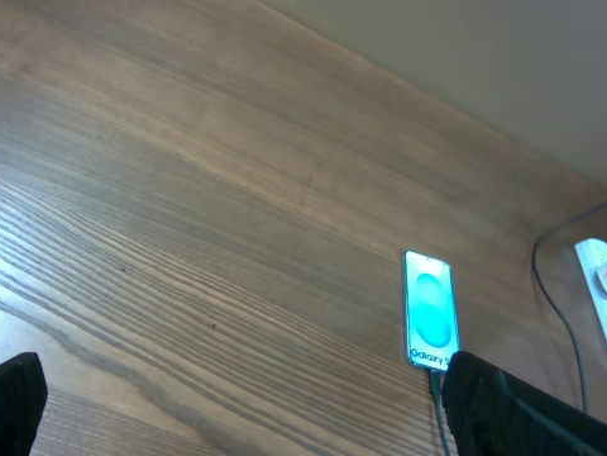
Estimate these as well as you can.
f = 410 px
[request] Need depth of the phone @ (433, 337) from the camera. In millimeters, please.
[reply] 476 millimeters.
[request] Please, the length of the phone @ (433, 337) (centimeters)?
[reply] 13.9 centimeters.
